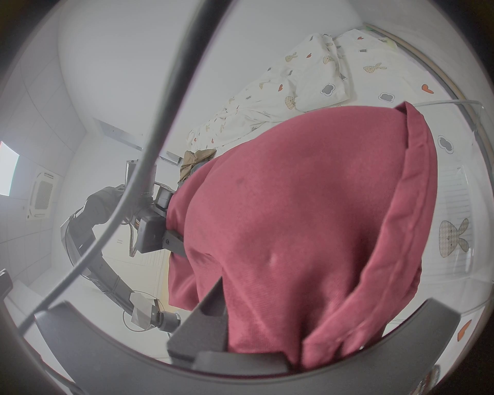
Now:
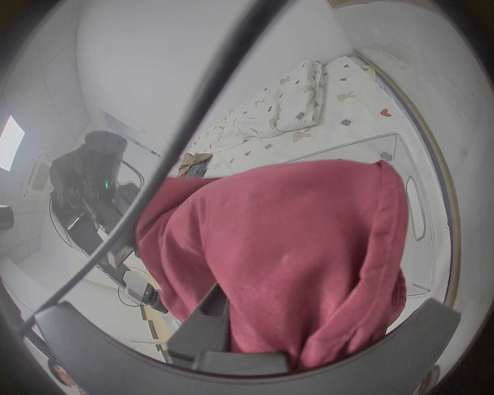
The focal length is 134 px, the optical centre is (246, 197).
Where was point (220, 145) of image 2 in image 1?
[223, 138]
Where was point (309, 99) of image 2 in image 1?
[334, 70]
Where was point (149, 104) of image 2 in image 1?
[142, 104]
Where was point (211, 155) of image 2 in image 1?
[214, 150]
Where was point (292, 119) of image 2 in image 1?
[316, 95]
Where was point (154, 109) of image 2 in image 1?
[148, 110]
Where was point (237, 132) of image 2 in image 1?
[243, 119]
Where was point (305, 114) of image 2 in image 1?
[333, 86]
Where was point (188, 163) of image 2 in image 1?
[189, 163]
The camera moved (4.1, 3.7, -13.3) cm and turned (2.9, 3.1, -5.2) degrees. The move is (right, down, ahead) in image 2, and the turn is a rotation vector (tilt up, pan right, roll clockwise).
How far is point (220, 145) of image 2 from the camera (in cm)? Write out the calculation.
Match in image 1: (223, 138)
Lens distortion: small
Without the rotation = (223, 138) rotated by (-2.9, -3.1, 5.2) degrees = (221, 143)
Shift in y = 143 - 145 = -2 px, too small to triangulate
Depth by eye ≈ 101.0 cm
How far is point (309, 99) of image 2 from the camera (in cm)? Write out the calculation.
Match in image 1: (334, 70)
Lens distortion: too large to triangulate
Depth by eye ≈ 44.4 cm
